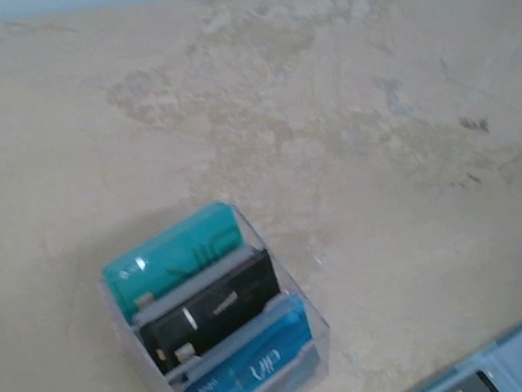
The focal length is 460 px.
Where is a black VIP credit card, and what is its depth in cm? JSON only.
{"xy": [225, 304], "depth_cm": 27.3}
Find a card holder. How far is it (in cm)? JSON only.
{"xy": [256, 335], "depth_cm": 26.7}
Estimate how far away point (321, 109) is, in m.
0.446
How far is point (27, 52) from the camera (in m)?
0.458
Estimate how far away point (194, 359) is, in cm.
25.7
